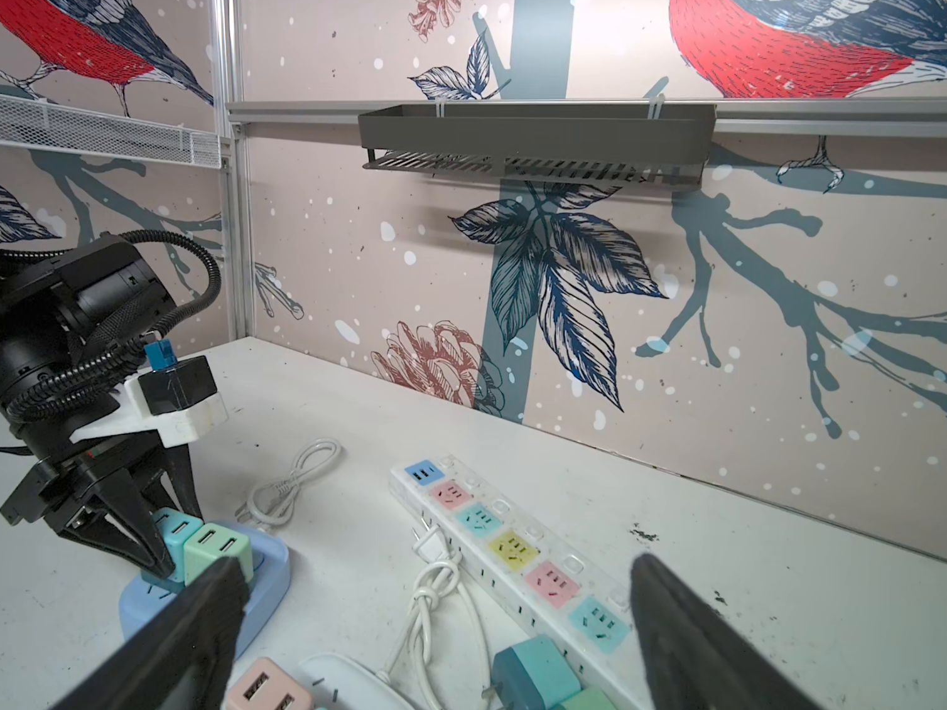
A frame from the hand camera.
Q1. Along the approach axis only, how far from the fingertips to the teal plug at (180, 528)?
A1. 15.5 cm.

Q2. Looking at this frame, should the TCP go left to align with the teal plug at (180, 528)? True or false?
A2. True.

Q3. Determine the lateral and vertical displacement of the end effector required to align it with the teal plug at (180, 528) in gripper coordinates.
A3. Left: 18.4 cm; down: 17.0 cm.

